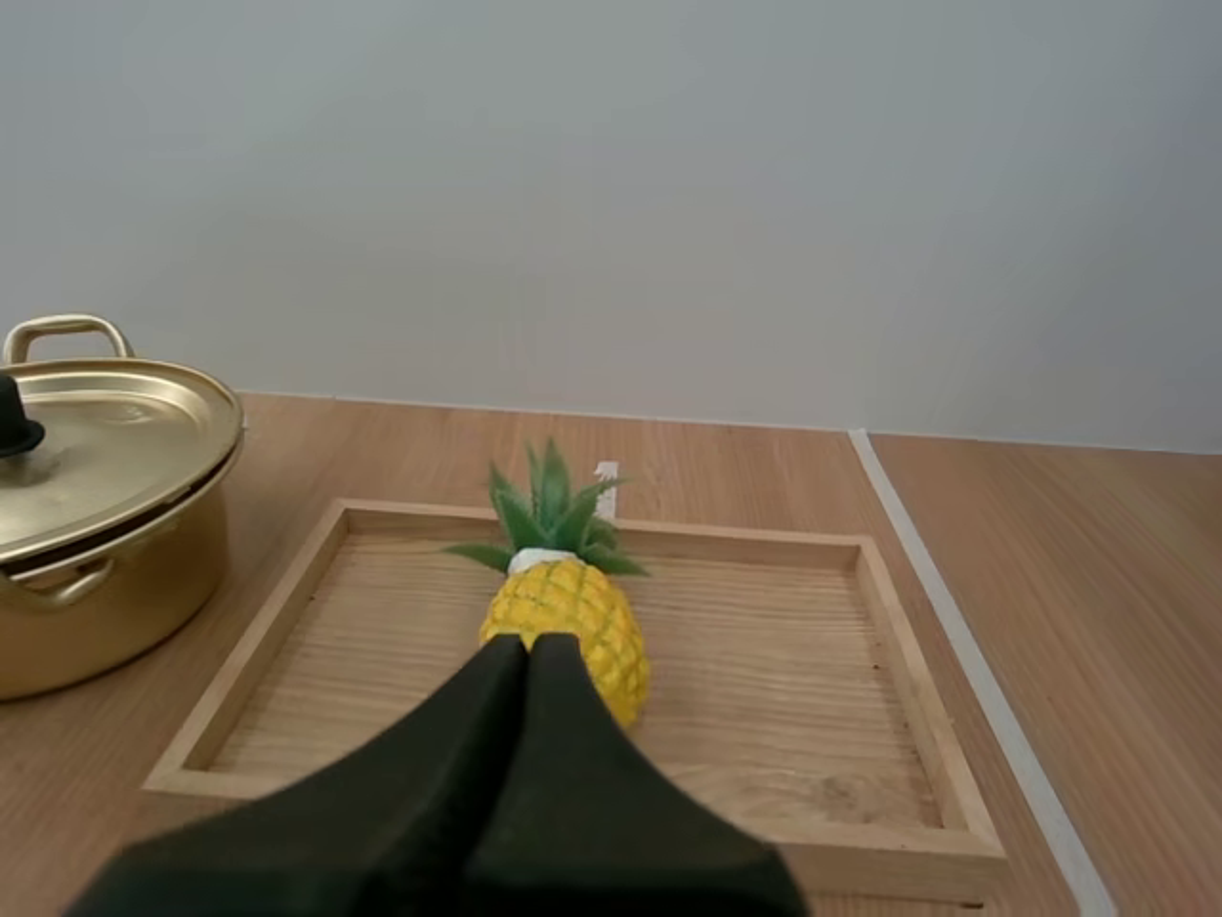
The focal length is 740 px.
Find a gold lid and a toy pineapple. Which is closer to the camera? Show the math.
Gold lid: pixel (138, 428), depth ≈ 31.0 cm
Toy pineapple: pixel (558, 558), depth ≈ 27.4 cm
Compare the depths: 27.4 < 31.0
Closer: toy pineapple
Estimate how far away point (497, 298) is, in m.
0.454
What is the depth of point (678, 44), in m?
0.378
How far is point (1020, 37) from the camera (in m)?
0.372
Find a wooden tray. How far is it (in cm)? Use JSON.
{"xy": [795, 711], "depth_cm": 27.9}
